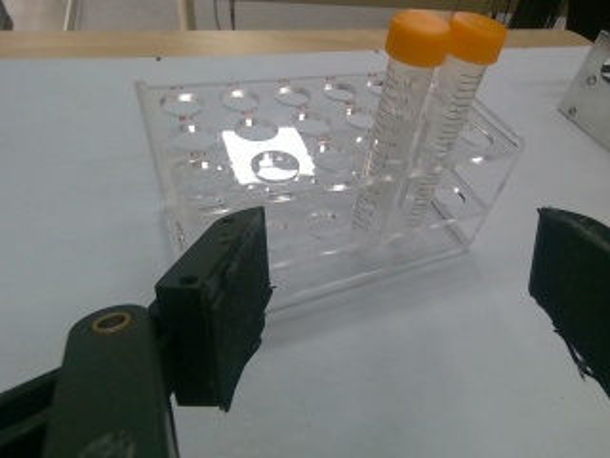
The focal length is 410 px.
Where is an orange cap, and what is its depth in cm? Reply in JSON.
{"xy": [418, 33], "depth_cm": 13.0}
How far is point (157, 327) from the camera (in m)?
0.069
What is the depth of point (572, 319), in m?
0.087
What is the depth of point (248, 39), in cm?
43.0
